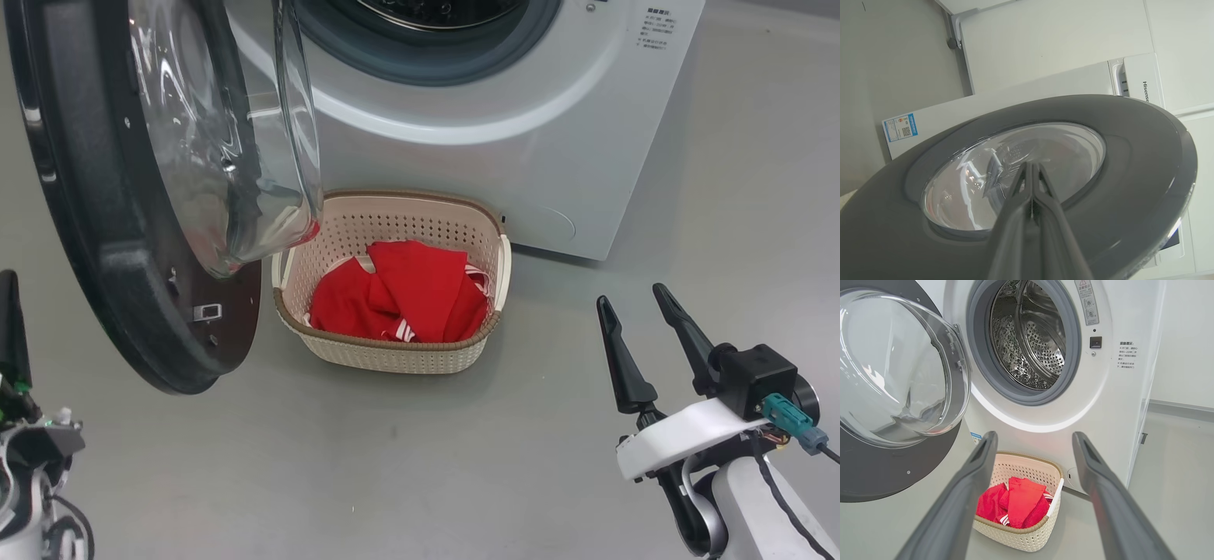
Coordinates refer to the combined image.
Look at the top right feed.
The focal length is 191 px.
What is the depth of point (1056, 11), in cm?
98.9
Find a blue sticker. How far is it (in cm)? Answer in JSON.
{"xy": [900, 126], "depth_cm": 55.2}
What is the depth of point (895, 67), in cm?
57.9
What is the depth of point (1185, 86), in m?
0.933
